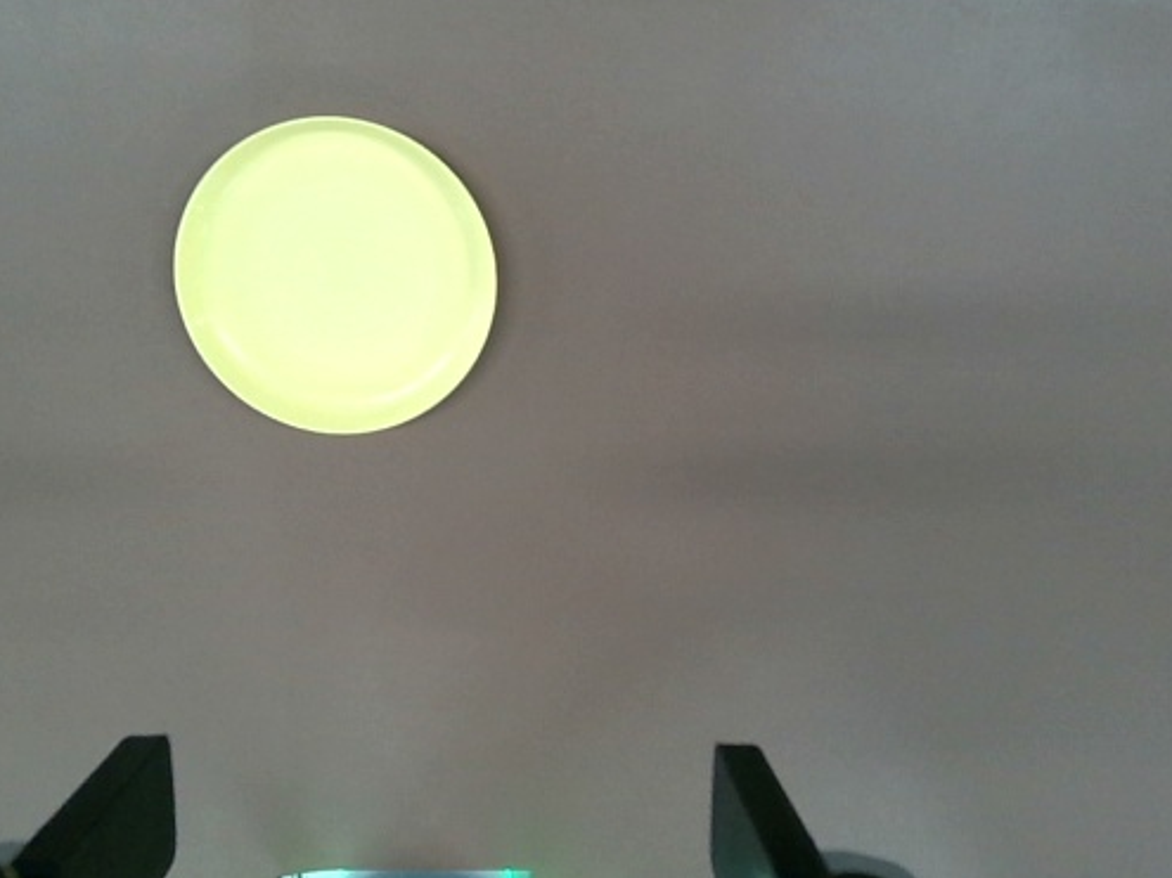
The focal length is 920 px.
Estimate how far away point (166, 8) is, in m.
0.491
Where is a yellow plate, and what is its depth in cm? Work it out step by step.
Pixel: (335, 263)
Edges: (176, 274), (496, 274)
Size in the image = 496 - 176 = 320 px
Actual size ~ 18.5 cm
Distance from the camera = focal length * actual size / size in the image = 920 * 18.5 / 320 = 53.2 cm
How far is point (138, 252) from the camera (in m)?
0.535
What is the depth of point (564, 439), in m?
0.585
